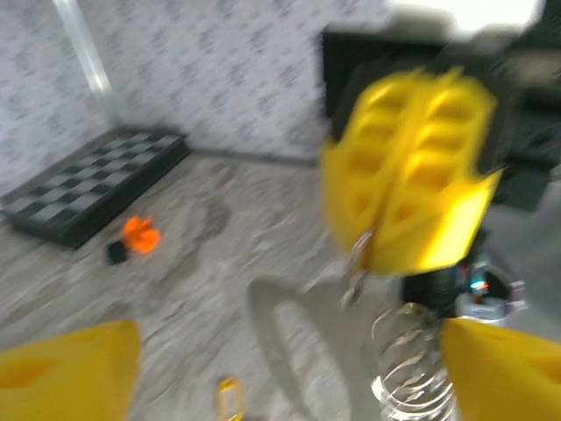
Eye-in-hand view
> So is point (149, 275) further from the camera than 20 cm, would you say? Answer yes or no.
Yes
> So is point (408, 374) further from the camera than 20 cm, would you say? Answer yes or no.
Yes
> So is point (292, 160) further from the camera than 100 cm, would you say? Answer yes or no.
No
> So is point (351, 217) further from the camera than 15 cm, would you say? Answer yes or no.
No
> So is point (387, 143) further from the camera than 30 cm, would you say? Answer yes or no.
No
> So is point (403, 319) further from the camera than 20 cm, would you say? Answer yes or no.
Yes
> How far is point (37, 330) from where the picture was taken (centimeters)?
Close to 45.4 cm.
> How far is it from point (403, 319) over to point (37, 330) (centimeters)?
Around 48.0 cm, point to point.
